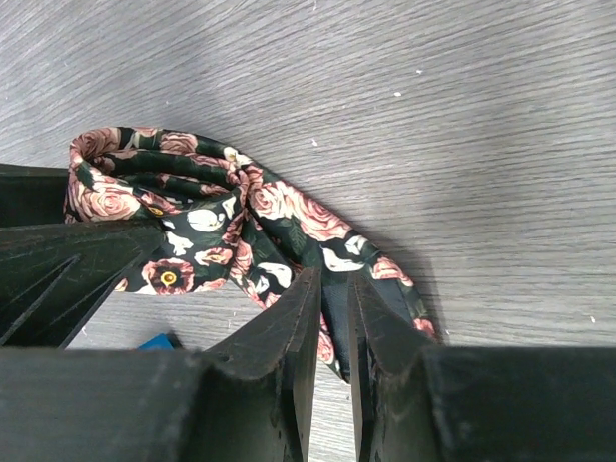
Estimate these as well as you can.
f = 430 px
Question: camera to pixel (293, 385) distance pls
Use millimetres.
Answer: 84 millimetres

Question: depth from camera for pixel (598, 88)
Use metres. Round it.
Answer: 0.13 metres

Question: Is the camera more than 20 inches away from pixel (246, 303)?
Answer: no

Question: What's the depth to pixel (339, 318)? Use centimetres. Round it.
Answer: 21 centimetres

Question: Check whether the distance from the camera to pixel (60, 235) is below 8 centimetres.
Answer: no

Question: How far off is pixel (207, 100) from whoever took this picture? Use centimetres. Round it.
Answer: 23 centimetres

